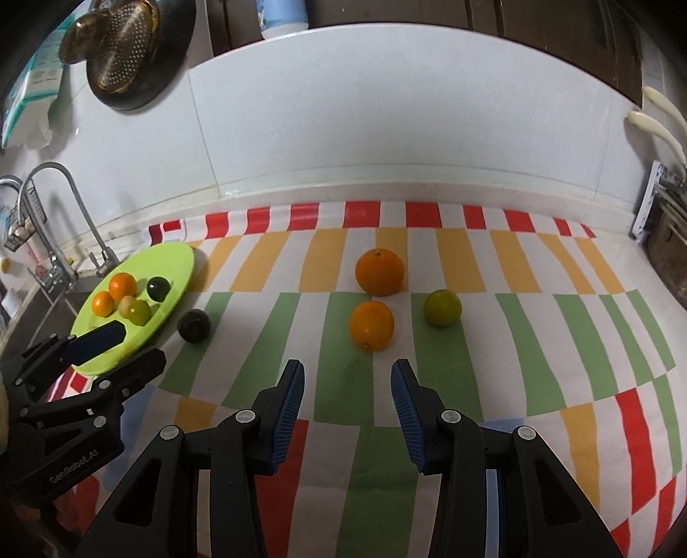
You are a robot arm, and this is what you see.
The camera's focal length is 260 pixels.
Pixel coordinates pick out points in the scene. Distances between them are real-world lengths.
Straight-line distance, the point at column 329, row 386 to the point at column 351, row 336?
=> Approximately 3.9 centimetres
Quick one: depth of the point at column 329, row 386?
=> Approximately 17.1 centimetres
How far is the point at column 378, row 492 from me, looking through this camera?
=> Approximately 11.7 centimetres
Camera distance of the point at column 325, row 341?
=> Approximately 19.7 centimetres
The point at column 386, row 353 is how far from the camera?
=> Approximately 18.5 centimetres
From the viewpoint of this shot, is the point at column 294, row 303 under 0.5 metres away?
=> Yes
